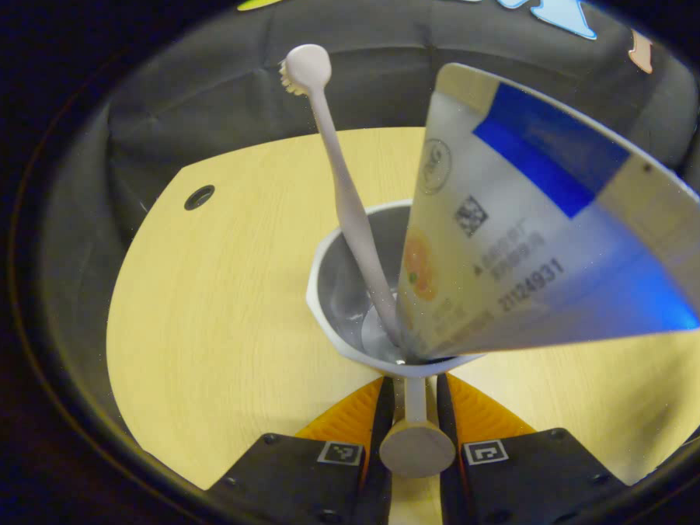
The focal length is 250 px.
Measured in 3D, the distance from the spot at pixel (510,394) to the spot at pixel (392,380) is 8.8 cm.
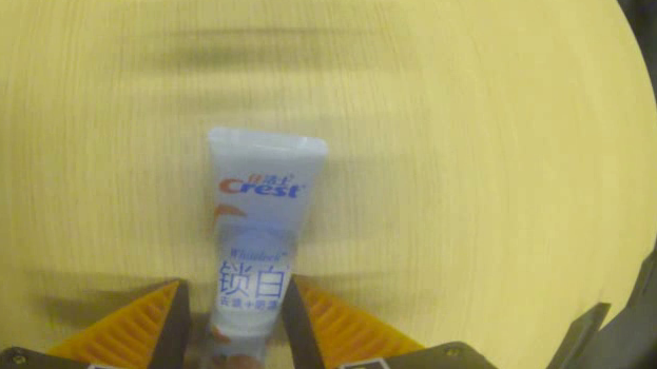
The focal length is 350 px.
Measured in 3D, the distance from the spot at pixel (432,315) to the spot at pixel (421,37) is 18.7 cm.
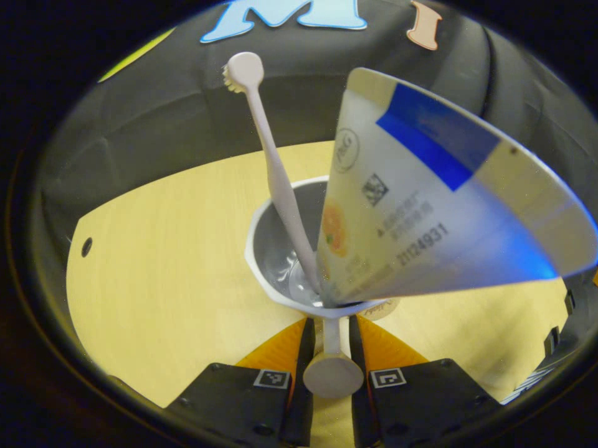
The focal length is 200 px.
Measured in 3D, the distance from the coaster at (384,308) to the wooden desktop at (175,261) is 30.8 cm.
